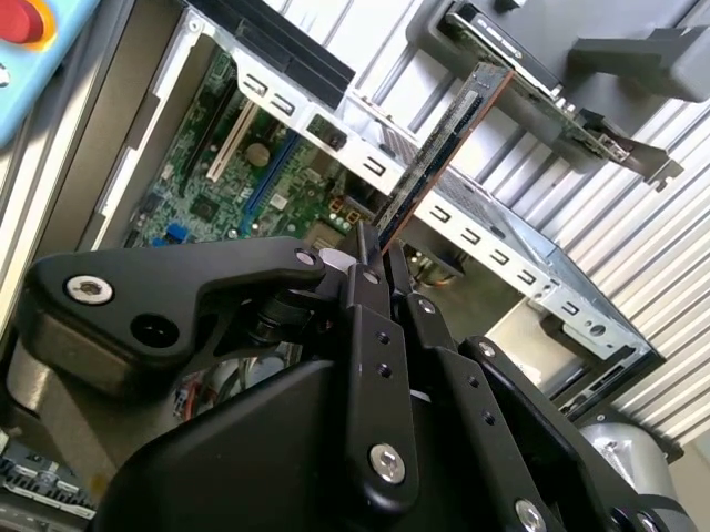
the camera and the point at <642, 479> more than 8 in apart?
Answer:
Yes.
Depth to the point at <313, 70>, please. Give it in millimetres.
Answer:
Approx. 223 mm.
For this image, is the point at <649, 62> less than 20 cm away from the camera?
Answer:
No.
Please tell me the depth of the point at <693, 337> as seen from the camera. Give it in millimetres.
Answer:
Approx. 474 mm.
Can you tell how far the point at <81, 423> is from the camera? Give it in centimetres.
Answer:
Approx. 6.2 cm.
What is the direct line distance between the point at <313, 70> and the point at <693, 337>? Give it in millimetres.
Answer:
Approx. 498 mm.
